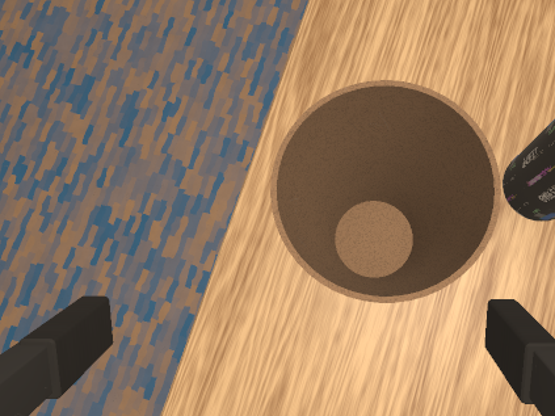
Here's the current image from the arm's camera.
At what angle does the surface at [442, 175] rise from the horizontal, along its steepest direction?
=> About 83°
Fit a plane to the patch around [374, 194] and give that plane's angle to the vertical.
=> About 8°
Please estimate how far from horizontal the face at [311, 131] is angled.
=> About 85°
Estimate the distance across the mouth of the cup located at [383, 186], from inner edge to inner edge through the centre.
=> About 3.7 in
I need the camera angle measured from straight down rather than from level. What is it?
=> About 15°
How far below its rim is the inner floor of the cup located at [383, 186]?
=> About 6.0 in
